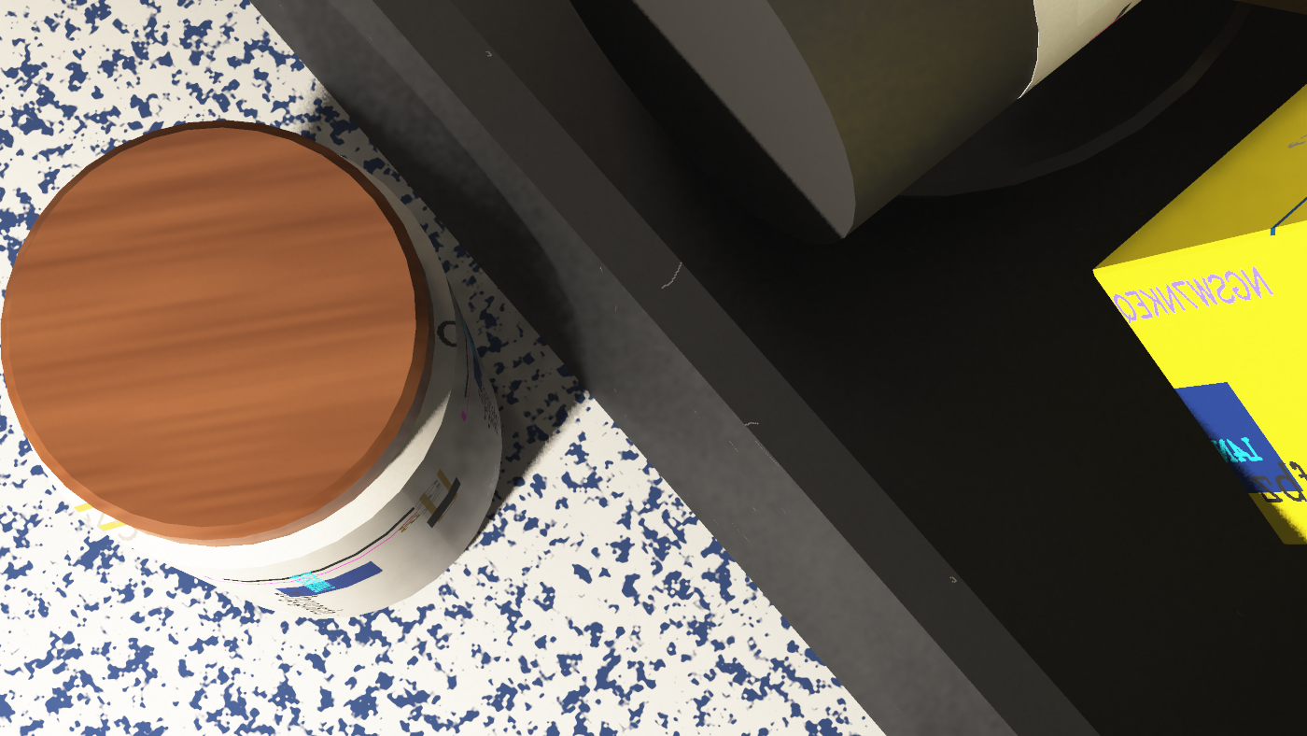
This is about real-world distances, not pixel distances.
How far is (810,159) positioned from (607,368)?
0.361ft

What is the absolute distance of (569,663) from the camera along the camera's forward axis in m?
0.517

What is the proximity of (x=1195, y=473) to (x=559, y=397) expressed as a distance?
5.89 inches

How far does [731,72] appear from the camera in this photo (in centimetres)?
36.6

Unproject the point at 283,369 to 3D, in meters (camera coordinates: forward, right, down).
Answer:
(0.383, -0.063, 0.000)

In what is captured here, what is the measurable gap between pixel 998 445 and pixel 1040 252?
4.8 cm

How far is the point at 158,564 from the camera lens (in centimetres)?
52.1

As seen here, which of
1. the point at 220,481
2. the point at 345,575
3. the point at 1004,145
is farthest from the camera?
the point at 1004,145

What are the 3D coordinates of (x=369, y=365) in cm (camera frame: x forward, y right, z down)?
(38.3, -4.9, 0.0)

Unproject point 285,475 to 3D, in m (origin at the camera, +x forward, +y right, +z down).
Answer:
(0.379, -0.062, 0.018)

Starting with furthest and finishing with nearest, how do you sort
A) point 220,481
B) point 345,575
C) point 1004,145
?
point 1004,145, point 345,575, point 220,481

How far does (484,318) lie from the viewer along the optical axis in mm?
532

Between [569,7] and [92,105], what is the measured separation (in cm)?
11.8

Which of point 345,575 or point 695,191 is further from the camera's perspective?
point 695,191

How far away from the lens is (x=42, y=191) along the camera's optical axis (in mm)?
538

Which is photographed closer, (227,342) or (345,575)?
(227,342)

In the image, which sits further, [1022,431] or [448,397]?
[1022,431]

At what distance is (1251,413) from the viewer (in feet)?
1.208

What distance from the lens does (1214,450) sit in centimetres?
52.2

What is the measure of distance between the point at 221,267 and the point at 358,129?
160 millimetres

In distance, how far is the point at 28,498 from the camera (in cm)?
52.4

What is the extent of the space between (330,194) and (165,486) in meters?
0.057

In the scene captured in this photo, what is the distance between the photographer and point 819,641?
490mm
